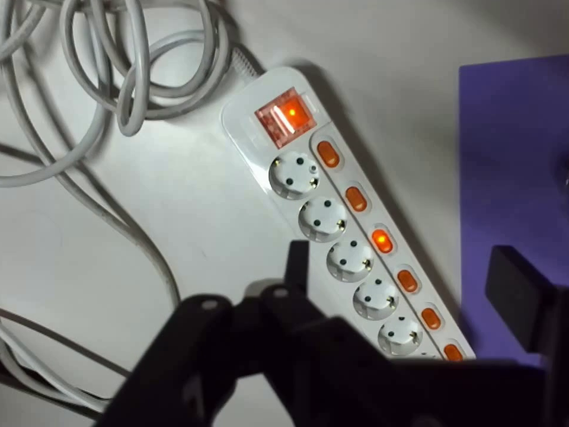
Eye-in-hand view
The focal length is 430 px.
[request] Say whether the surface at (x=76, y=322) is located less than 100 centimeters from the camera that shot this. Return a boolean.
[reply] True
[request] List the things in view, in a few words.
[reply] Power strip, cables, purple sheet, black gripper
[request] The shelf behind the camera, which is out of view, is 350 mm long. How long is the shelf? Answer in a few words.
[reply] 350 mm
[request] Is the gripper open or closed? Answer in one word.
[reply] Open
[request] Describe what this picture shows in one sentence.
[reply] A black gripper is over a white power strip with orange switches, with coiled pale cables to one side and a purple surface to the other.
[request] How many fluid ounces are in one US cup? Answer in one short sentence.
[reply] One US cup is 8 US fluid ounces.
